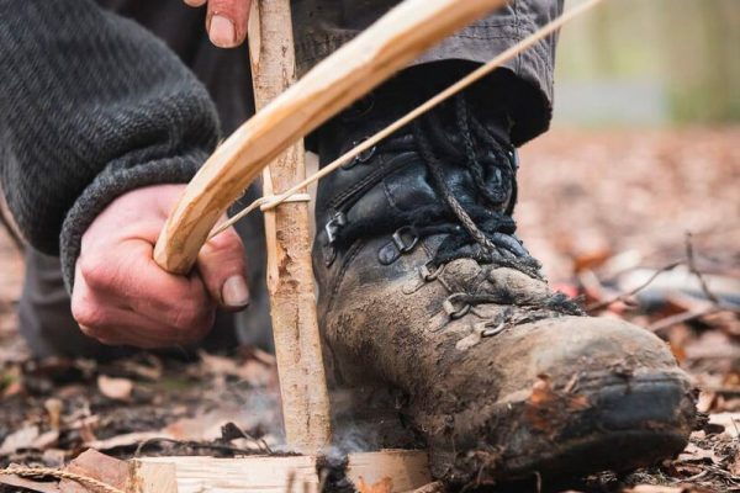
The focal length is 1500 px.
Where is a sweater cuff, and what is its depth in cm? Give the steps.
Location: (114, 191)
Edge pixels: (59, 243), (201, 150)
Size in pixels = √((201 - 59)² + (243 - 150)²) = 170 px
Physical size ≈ 8.6 cm
Distance = focal length × physical size / size in pixels = 1500 × 8.6 / 170 = 75.9 cm
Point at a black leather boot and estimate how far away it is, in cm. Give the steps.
Location: (476, 309)
Edge pixels: (324, 128), (609, 468)
Size in pixels = √((609 - 324)² + (468 - 128)²) = 444 px
Physical size ≈ 19.7 cm
Distance = focal length × physical size / size in pixels = 1500 × 19.7 / 444 = 66.6 cm
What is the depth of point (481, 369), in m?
0.624
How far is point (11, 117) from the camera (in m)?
0.811
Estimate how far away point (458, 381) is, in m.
0.634
